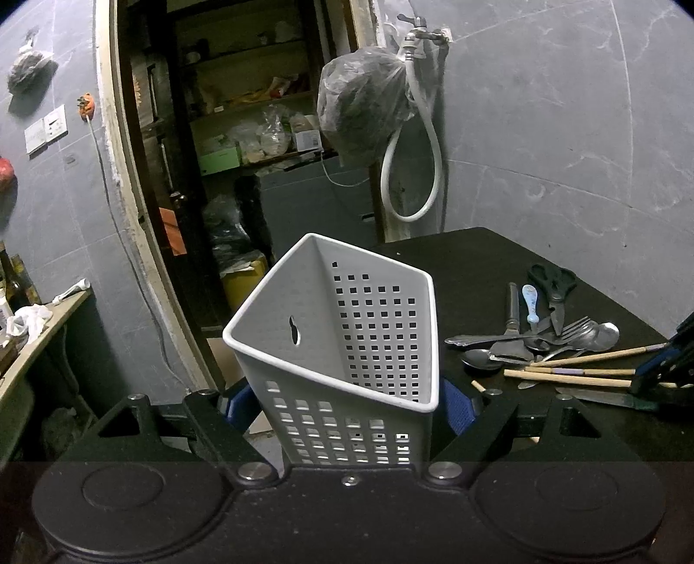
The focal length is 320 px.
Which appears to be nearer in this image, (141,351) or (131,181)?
(131,181)

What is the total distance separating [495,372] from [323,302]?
0.208 meters

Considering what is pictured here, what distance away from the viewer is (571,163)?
15.46 inches

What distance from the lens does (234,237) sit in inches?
67.43

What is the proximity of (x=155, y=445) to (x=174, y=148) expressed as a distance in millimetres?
1700

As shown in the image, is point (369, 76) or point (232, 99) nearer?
point (369, 76)

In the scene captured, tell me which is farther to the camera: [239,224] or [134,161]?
[239,224]

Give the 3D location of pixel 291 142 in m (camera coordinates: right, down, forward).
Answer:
(-0.391, -1.016, 1.870)

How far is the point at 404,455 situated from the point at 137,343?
3.414 ft

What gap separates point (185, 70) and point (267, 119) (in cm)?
68.0

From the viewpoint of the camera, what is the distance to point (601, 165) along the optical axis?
0.335 m

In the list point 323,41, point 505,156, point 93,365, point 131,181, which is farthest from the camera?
point 323,41

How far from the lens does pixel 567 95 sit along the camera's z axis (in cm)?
33.9

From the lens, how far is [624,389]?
24.5 centimetres

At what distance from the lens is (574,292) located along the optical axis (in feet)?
1.364

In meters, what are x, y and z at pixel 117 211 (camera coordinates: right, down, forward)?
(-0.654, -0.249, 0.704)

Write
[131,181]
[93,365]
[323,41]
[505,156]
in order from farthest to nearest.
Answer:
1. [323,41]
2. [93,365]
3. [131,181]
4. [505,156]

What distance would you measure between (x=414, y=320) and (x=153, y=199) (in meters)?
0.961

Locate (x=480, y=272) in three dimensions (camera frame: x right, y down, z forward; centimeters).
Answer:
(21.1, -4.8, 50.7)

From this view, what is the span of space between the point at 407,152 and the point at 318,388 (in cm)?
82.3

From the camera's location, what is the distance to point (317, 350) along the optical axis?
199 mm

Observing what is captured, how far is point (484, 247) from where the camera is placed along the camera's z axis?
596 millimetres

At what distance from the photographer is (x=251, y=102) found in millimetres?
1677
